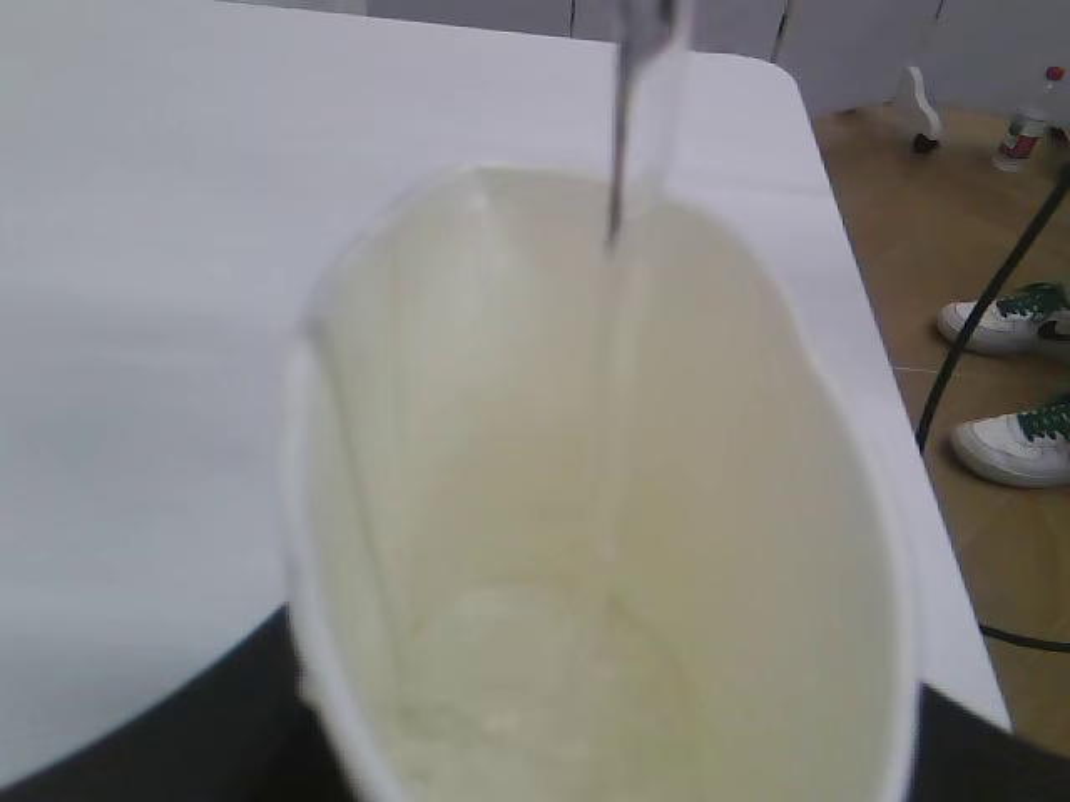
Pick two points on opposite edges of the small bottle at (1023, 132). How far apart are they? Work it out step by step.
Actual span: about 23.2 cm
Endpoints: (1006, 170), (1054, 67)
Apparent span = sqrt((1054 - 1006)^2 + (170 - 67)^2) = 114 px
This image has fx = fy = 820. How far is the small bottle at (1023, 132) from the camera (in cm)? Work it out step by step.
Depth = focal length * actual span / apparent span = 820 * 23.2 / 114 = 166.9 cm
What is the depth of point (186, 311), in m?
0.284
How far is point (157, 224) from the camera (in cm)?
31.7
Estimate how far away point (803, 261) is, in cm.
33.2
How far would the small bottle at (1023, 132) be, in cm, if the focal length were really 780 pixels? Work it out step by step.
Depth = focal length * actual span / apparent span = 780 * 23.2 / 114 = 158.7 cm
